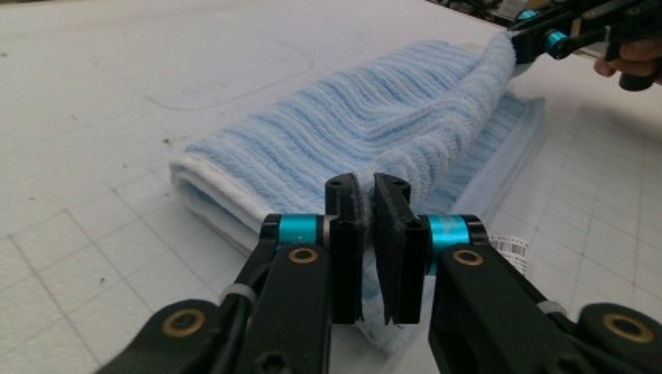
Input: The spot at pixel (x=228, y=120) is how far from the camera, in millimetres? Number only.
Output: 215
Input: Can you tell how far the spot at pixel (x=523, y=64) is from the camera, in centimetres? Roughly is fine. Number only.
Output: 25
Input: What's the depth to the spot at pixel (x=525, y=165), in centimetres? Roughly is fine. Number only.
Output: 23
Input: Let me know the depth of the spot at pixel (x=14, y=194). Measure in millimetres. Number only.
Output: 149
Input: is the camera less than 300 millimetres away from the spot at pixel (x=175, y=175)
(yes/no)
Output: yes
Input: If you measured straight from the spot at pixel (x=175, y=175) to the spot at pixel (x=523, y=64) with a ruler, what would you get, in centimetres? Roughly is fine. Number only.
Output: 25
